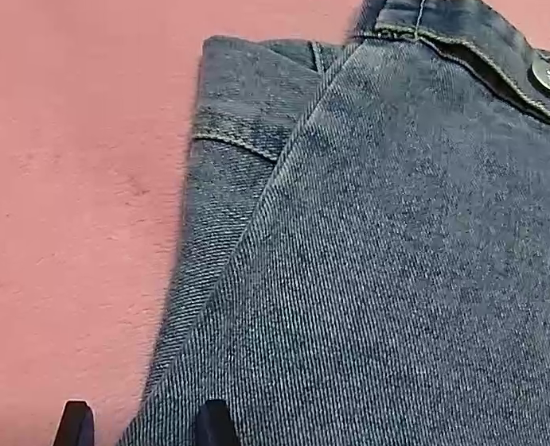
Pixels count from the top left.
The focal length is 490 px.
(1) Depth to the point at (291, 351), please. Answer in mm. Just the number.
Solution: 129
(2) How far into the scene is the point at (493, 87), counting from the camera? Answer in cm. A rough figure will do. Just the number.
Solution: 20
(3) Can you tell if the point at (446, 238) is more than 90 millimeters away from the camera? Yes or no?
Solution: Yes
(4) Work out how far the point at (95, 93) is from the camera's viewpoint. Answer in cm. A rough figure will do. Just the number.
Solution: 18
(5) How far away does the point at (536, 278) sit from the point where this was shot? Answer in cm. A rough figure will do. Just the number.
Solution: 15
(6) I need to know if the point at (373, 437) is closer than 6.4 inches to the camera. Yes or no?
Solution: Yes
